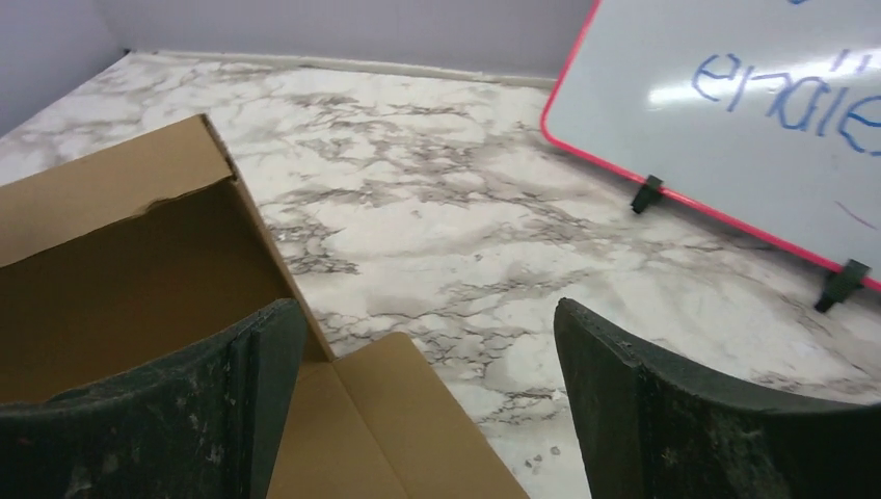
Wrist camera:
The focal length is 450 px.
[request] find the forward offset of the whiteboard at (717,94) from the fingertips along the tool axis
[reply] 25 cm.
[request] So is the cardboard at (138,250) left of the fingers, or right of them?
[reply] Left.
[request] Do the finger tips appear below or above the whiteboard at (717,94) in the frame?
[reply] Below.
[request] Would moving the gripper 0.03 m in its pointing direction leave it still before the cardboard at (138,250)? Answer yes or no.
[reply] Yes.
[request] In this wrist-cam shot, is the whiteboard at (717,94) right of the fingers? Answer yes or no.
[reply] Yes.
